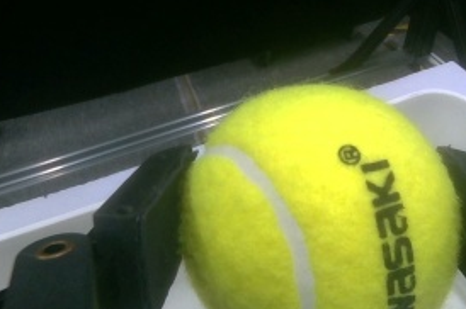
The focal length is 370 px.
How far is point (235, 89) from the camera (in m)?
1.364
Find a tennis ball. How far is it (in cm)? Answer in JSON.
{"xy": [322, 218], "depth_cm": 6.8}
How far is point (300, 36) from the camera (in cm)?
128.1
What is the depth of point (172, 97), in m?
1.334
